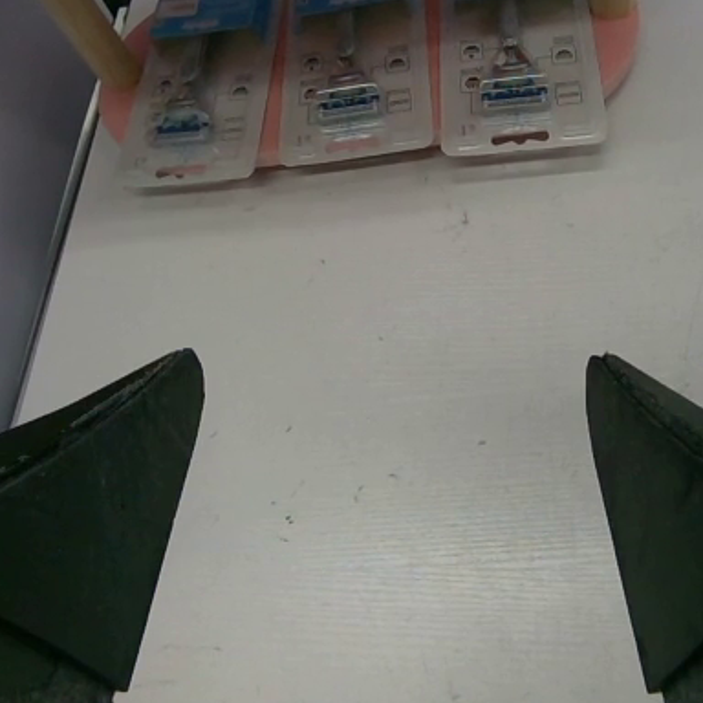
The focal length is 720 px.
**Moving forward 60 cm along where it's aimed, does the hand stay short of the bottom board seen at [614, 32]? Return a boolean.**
False

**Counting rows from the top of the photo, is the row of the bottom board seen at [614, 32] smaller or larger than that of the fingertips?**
Smaller

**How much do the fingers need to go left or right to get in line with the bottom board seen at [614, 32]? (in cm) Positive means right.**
13.0

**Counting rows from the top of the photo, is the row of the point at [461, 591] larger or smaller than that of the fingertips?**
Larger

